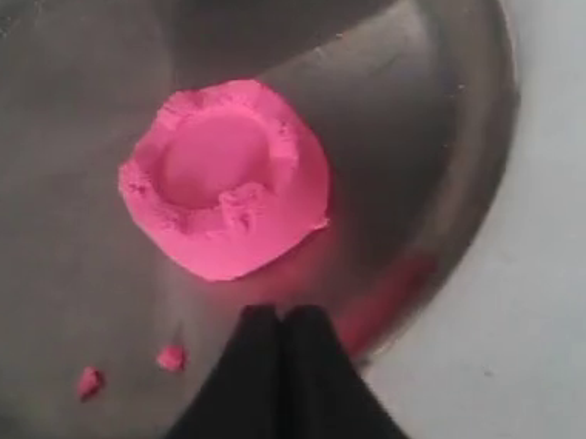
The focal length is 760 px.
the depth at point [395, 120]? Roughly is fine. 252mm
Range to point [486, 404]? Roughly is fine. 202mm
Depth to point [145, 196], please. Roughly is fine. 244mm
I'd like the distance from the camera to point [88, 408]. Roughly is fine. 232mm
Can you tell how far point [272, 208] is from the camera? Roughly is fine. 230mm
